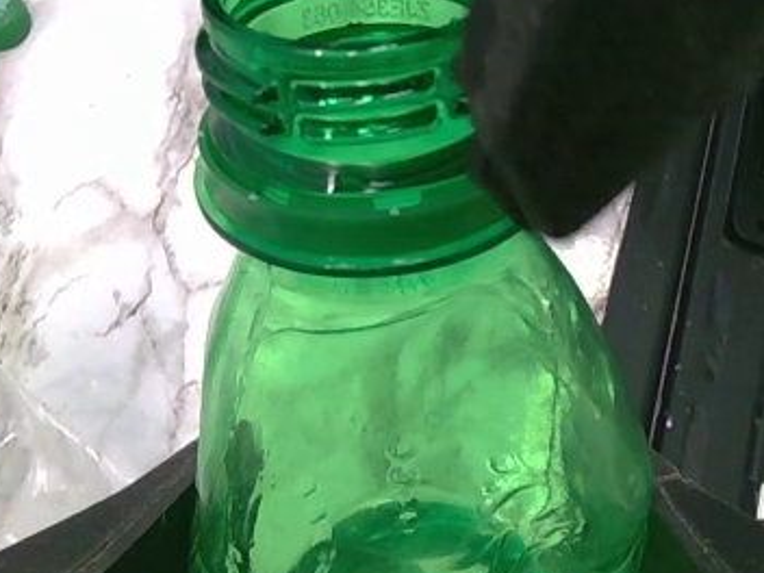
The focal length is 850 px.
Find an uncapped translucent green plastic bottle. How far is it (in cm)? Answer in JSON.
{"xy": [411, 459], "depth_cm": 8.4}
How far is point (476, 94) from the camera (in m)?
0.051
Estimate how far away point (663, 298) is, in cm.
39.3
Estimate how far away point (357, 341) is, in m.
0.083
